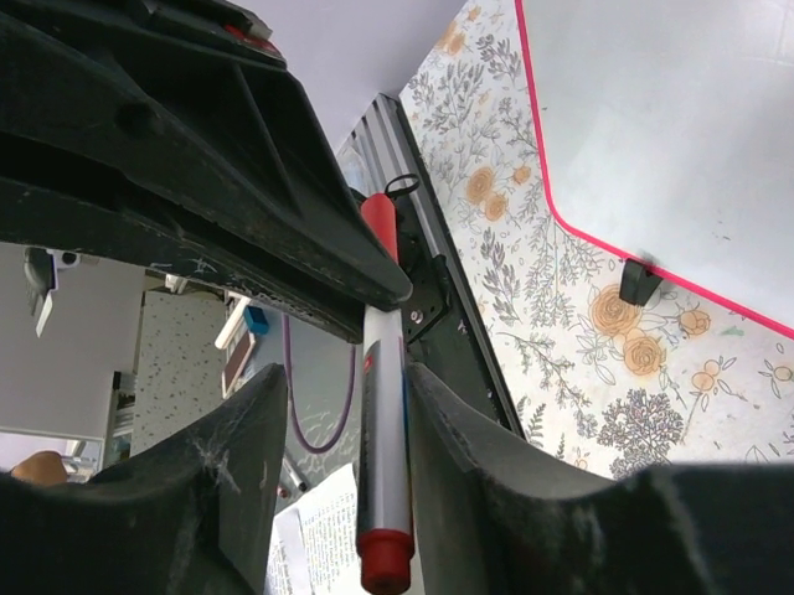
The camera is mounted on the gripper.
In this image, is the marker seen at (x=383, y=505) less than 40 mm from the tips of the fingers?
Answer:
no
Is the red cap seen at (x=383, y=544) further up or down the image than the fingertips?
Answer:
down
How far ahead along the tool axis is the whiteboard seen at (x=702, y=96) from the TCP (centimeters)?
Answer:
around 16.6 cm
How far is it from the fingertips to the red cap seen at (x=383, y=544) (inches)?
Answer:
around 2.4 in
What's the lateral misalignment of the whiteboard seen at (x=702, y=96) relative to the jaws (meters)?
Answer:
right: 0.177 m
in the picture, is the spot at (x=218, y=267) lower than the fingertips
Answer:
no
